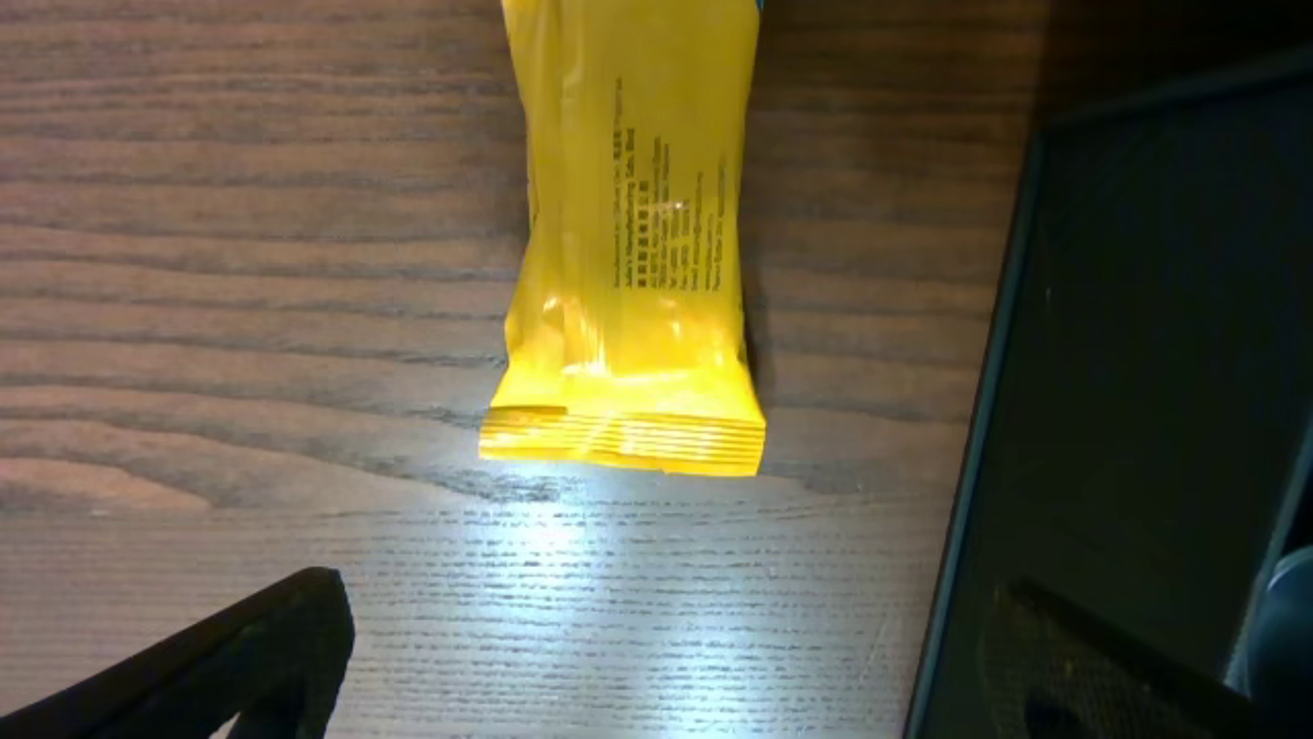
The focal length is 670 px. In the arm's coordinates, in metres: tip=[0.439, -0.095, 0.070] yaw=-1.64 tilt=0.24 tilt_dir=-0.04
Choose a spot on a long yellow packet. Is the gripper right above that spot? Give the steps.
Long yellow packet: at (626, 382)
Where the gripper would land: (660, 461)
Gap right in the image ≈ -0.007 m
Gap up in the image ≈ 0.021 m
Image right, in the arm's axes = (cos(yaw), sin(yaw)) = (cos(-1.64), sin(-1.64)) = (-0.069, -0.998)
Image up, in the arm's axes = (-sin(yaw), cos(yaw)) = (0.998, -0.069)
Move = gap right × image right + gap up × image up = -0.007 × (-0.069, -0.998) + 0.021 × (0.998, -0.069) = (0.021, 0.006) m
Target = tip + move = (0.439, -0.095) + (0.021, 0.006) = (0.460, -0.089) m
Distance to move = √(0.021² + 0.006²) = 0.022 m
Lined up (within 0.02 m)? 0.022 ≥ 0.02, so no
